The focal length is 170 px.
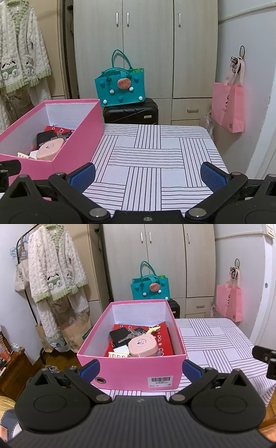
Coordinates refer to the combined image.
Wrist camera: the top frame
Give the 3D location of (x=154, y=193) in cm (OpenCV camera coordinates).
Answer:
(3.2, 15.9, 30.0)

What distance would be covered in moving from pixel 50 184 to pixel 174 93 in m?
1.249

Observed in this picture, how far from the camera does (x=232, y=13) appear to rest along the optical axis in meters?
0.874

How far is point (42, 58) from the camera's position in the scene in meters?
1.077

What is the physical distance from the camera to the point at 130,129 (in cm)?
54.9

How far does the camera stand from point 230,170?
38.12 inches

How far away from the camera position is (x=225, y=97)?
0.947 meters

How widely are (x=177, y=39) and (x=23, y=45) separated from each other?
1104mm

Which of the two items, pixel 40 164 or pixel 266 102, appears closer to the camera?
pixel 40 164

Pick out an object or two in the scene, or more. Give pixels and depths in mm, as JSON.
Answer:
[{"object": "black suitcase", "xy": [130, 112], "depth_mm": 1061}, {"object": "teal bag", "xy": [120, 90], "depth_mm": 1056}, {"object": "round pink case", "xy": [48, 150], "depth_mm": 331}, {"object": "pink shoebox", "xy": [75, 148], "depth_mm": 316}, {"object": "striped tablecloth", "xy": [149, 159], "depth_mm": 400}, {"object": "hanging pink bag", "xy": [230, 108], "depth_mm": 860}]

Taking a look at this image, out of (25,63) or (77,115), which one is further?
(25,63)

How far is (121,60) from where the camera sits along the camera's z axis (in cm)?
115.7

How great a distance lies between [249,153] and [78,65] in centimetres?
124.8

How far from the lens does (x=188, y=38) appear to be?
3.631 feet

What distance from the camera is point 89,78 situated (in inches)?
46.82

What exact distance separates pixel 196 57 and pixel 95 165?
1.095 metres

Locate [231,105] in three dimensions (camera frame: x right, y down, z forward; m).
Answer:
(0.532, -0.045, 0.848)

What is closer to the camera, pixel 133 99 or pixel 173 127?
pixel 173 127
